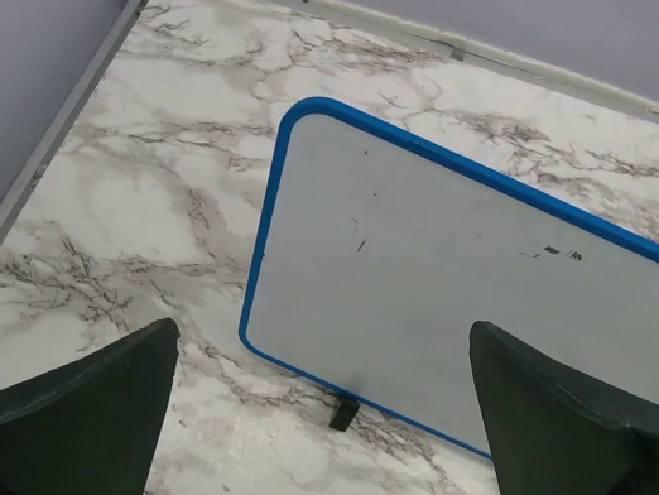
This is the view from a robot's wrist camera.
The range from the camera to the spot at (15,181) is 16.5 inches.
The range from the camera to the whiteboard near (441,289) is 9.9 inches.
The range from the camera to the board near (467,289) is 9.6 inches.
The range from the camera to the spot at (532,273) is 8.8 inches.
